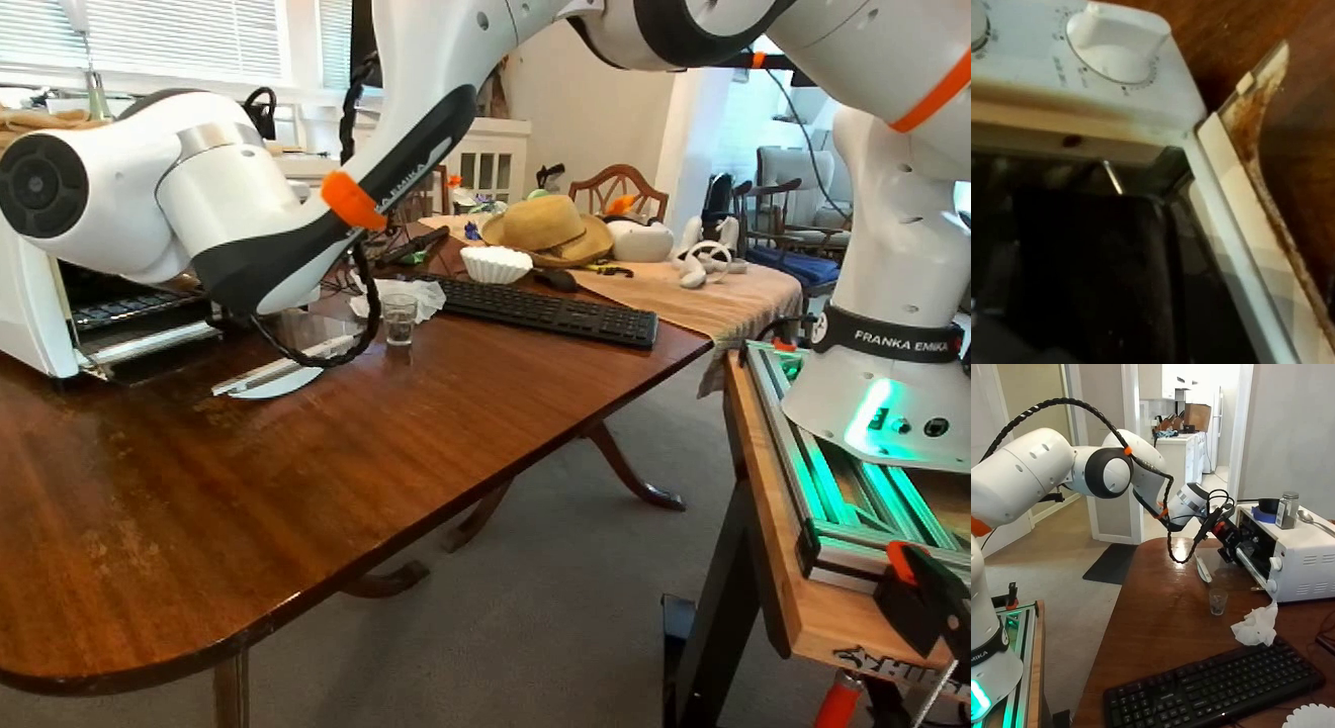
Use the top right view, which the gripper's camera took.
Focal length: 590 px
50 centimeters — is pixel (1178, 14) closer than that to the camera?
yes
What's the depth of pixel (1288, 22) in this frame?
26 centimeters
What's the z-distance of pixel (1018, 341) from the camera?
10 centimeters
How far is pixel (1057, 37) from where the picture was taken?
23 centimeters
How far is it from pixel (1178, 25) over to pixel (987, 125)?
15 centimeters
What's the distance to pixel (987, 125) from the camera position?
20 centimeters
